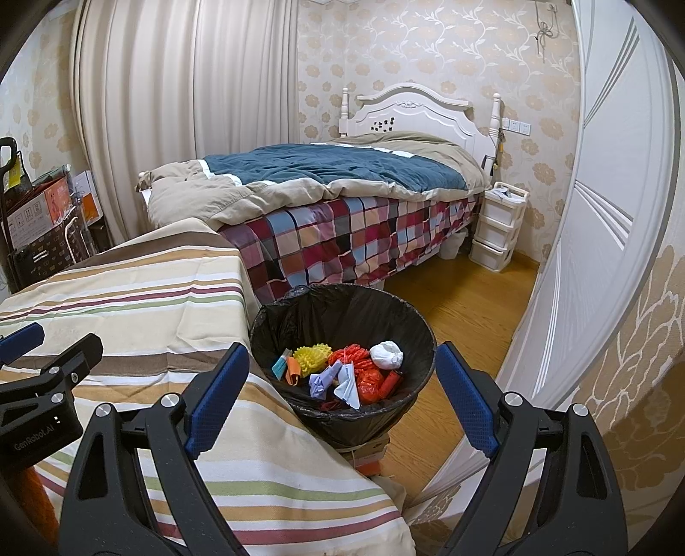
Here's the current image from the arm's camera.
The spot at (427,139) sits one thousand six hundred eighty-six millimetres from the camera.
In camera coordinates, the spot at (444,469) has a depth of five hundred fifty-nine millimetres.
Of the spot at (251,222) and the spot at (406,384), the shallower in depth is the spot at (406,384).
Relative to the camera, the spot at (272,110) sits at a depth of two thousand twenty-three millimetres.
